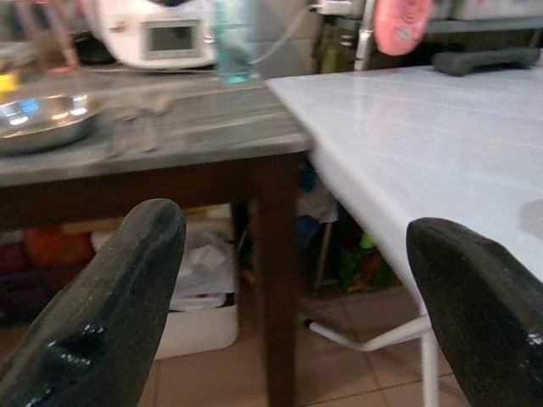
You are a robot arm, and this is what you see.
[INFO] nearer to lens (the spot at (153, 69) / the spot at (228, 118)): the spot at (228, 118)
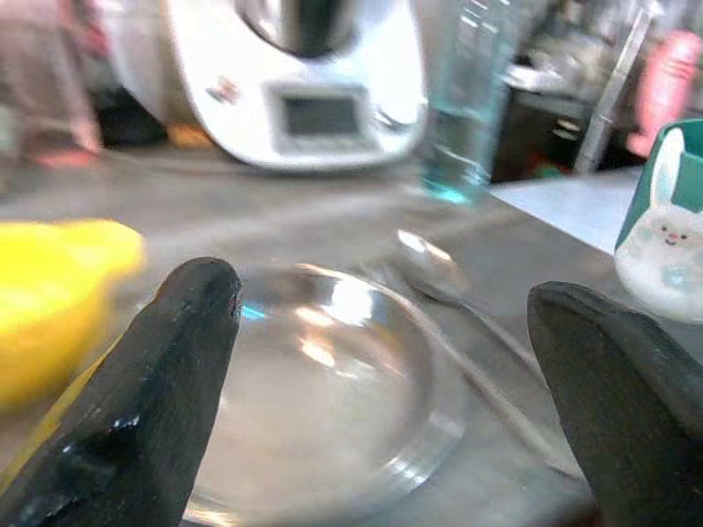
[INFO] nearer to lens (the spot at (593, 169) / the spot at (49, 141)): the spot at (49, 141)
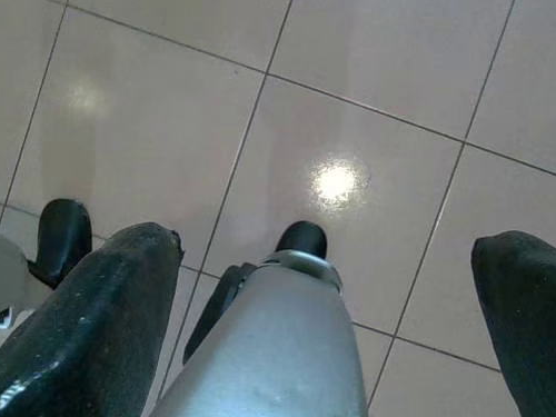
[INFO] nearer to lens (the spot at (96, 414) / the spot at (98, 146)): the spot at (96, 414)
